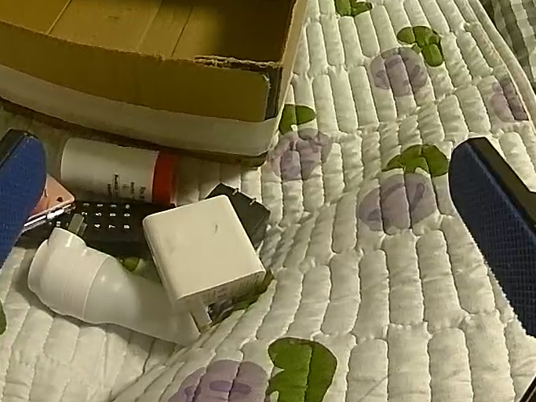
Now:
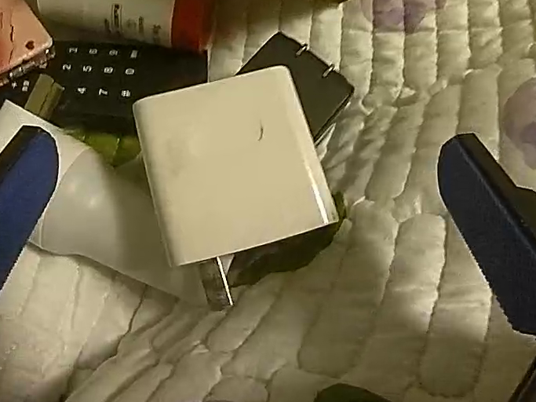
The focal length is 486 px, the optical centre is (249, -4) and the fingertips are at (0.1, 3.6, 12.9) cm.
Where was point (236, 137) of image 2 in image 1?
[202, 232]
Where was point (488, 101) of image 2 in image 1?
[351, 206]
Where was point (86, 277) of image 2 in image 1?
[112, 339]
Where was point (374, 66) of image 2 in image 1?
[284, 202]
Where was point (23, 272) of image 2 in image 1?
[67, 337]
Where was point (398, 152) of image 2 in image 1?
[300, 243]
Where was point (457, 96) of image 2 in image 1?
[334, 208]
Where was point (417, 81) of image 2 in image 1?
[311, 206]
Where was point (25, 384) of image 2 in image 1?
out of view
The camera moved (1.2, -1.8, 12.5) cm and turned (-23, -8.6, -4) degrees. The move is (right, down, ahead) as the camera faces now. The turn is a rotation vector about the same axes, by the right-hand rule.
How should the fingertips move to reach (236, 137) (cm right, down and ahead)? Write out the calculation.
Match in image 1: (202, 232)
Lens distortion: too large to triangulate
Estimated depth ~ 13.0 cm
Right of the camera = (x - centre x) * depth / focal length = (236 - 249) * 13.0 / 486 = -0.3 cm
Down from the camera = (y - centre y) * depth / focal length = (137 - (-4)) * 13.0 / 486 = 3.8 cm
From the fingertips = (right, down, depth) - fingertips = (-0.3, 3.8, 13.0) - (0.1, 3.6, 12.9) = (-0.4, 0.2, 0.1) cm
Between the fingers? yes
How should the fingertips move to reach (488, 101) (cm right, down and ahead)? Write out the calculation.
Match in image 1: (351, 206)
Lens distortion: too large to triangulate
Estimated depth ~ 15.0 cm
Right of the camera ~ 8.2 cm
Down from the camera ~ 3.6 cm
From the fingertips = (right, down, depth) - fingertips = (8.2, 3.6, 15.0) - (0.1, 3.6, 12.9) = (8.1, 0.0, 2.1) cm
Between the fingers? no
